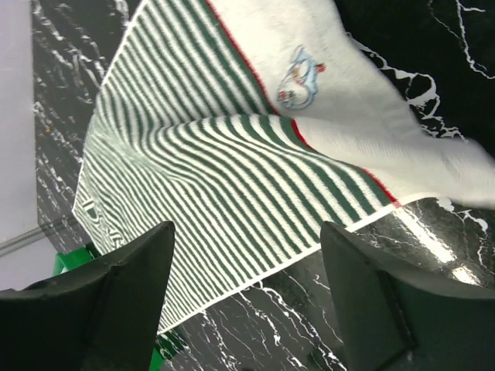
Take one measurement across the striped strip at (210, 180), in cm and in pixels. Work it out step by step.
True size ≈ 32.9 cm
Opposite edges: (117, 58), (275, 266)
Apparent size = √((275 − 117)² + (266 − 58)²) = 261 px
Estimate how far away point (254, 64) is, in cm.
26.9
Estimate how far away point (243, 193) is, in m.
0.340
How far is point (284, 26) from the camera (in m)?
0.239
